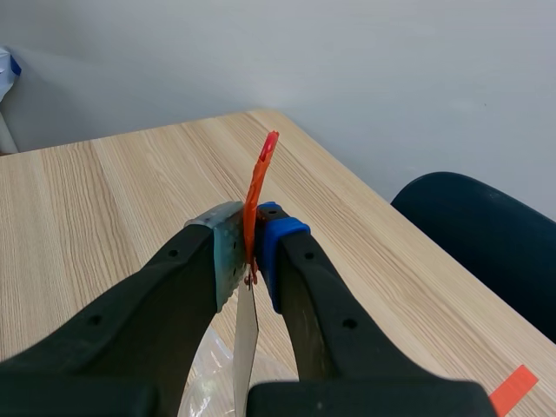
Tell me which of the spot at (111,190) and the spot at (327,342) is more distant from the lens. the spot at (111,190)
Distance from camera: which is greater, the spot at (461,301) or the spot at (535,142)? the spot at (535,142)
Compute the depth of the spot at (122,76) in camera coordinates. 75.8 centimeters
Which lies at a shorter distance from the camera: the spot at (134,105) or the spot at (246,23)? the spot at (246,23)
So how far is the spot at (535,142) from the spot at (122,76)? 96.3 centimeters
